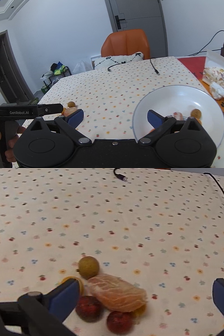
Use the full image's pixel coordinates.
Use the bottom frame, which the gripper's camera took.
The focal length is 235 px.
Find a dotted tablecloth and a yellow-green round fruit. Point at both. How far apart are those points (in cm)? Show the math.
Dotted tablecloth: pixel (87, 217), depth ≈ 35.1 cm
Yellow-green round fruit: pixel (88, 267), depth ≈ 24.5 cm
Gap across the image ≈ 6.4 cm
Depth gap = 35.1 - 24.5 = 10.6 cm
Straight-line distance = √(gap across the image² + depth gap²) = √(6.4² + 10.6²) = 12.4 cm
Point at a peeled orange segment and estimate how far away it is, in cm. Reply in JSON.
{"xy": [118, 294], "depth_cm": 20.6}
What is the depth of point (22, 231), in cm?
29.1
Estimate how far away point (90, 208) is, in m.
0.372
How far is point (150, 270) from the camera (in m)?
0.293
